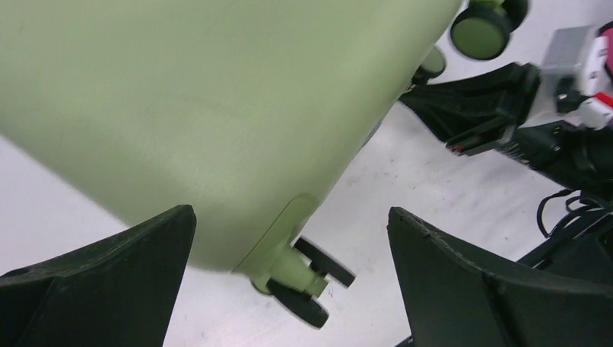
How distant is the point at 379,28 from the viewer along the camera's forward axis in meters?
0.23

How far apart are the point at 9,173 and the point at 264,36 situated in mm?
371

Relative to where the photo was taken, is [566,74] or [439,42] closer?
[566,74]

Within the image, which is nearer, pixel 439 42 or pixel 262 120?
pixel 262 120

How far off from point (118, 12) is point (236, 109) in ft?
0.30

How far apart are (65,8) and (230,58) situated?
99 millimetres

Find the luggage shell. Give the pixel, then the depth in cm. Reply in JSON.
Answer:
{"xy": [194, 103], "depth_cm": 19.9}

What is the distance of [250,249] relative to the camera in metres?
0.21

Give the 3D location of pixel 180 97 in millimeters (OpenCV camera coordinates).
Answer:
(-76, -46, 198)

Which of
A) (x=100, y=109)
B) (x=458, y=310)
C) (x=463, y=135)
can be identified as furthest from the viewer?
(x=463, y=135)

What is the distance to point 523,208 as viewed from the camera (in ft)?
1.67

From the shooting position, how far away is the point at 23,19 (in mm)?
187

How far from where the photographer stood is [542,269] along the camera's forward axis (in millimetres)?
502

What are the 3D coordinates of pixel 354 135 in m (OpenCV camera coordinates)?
(0.032, -0.026, 0.226)

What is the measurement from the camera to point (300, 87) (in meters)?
0.22

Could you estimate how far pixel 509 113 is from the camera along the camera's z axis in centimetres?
29.8

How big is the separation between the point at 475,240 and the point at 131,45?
49.3 cm

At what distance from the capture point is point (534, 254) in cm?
50.3
